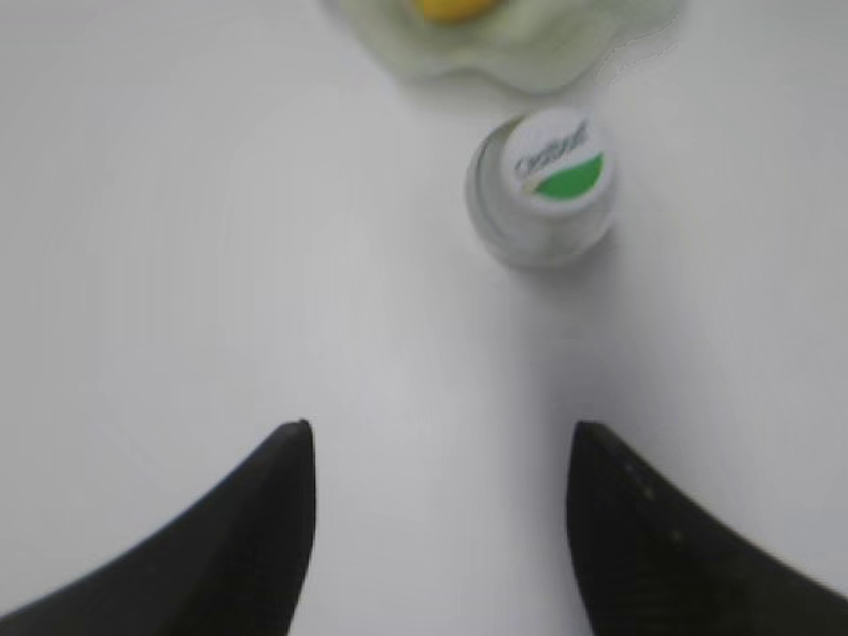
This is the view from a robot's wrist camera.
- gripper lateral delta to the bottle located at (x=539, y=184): Right 1.2 inches.
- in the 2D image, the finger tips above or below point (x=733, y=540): Above.
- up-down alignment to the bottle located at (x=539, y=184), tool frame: Up 1.4 inches.
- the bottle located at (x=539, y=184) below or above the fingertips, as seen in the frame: Above.
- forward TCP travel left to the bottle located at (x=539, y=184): 3.2 inches.
